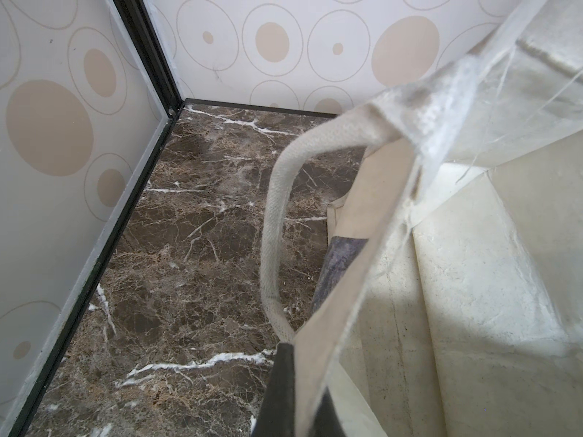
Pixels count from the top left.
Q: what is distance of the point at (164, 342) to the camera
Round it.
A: As far as I can tell, the point at (164, 342) is 11 in from the camera.
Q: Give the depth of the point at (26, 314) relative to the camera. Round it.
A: The distance between the lens and the point at (26, 314) is 12 in.
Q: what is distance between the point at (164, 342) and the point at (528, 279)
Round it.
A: As the crow flies, the point at (164, 342) to the point at (528, 279) is 15 in.
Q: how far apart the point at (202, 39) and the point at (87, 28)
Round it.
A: The actual distance between the point at (202, 39) and the point at (87, 28) is close to 6 in.
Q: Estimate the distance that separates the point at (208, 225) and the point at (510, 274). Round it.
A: The 3D distance between the point at (208, 225) and the point at (510, 274) comes to 14 in.
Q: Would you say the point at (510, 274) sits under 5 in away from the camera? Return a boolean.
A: false
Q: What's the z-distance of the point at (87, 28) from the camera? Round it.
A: As far as I can tell, the point at (87, 28) is 13 in from the camera.
